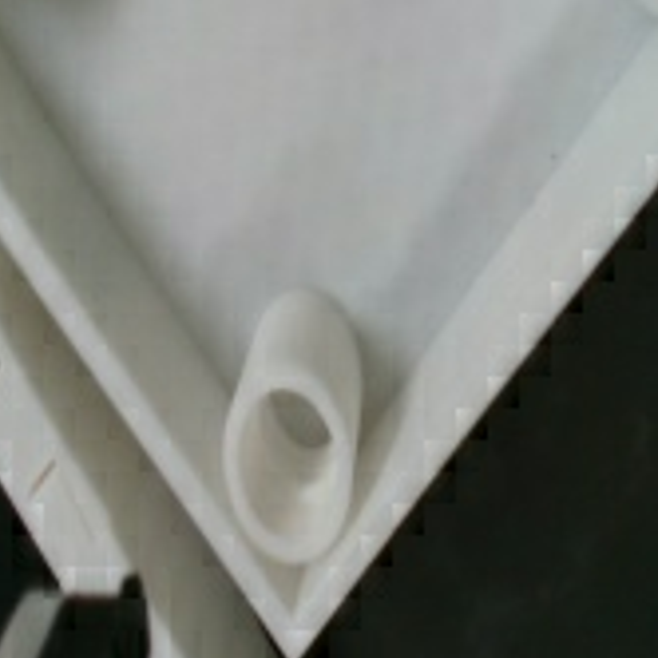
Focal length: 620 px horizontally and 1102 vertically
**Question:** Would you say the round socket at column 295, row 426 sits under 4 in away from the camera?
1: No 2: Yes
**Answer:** 1

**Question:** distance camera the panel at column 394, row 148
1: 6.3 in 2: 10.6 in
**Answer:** 1

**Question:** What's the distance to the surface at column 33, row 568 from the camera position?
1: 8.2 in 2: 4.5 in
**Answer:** 1

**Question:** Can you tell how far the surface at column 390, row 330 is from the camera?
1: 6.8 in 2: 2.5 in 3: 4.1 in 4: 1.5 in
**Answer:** 1

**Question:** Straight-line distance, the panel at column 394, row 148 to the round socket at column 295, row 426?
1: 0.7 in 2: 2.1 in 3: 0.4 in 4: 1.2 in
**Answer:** 2

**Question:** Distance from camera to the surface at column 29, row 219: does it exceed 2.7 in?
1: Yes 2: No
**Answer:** 1

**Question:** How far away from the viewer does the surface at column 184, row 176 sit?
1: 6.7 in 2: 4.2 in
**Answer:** 1

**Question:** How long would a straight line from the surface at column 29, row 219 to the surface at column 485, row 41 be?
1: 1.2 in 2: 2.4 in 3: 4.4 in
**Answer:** 3

